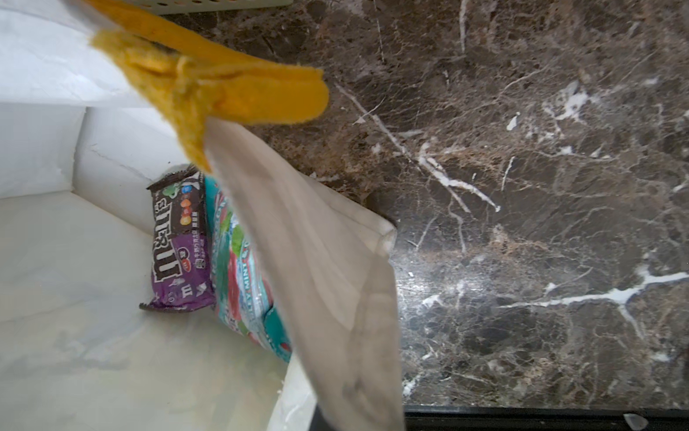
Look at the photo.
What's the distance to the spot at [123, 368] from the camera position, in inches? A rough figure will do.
8 in

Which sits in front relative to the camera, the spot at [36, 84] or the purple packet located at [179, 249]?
the spot at [36, 84]

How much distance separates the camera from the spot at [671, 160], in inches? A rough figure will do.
9 in

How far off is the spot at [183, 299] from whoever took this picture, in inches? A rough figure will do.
10 in

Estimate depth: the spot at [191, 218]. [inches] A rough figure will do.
10 in

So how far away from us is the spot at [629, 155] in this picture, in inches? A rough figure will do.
9 in

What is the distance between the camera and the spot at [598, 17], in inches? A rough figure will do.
9 in

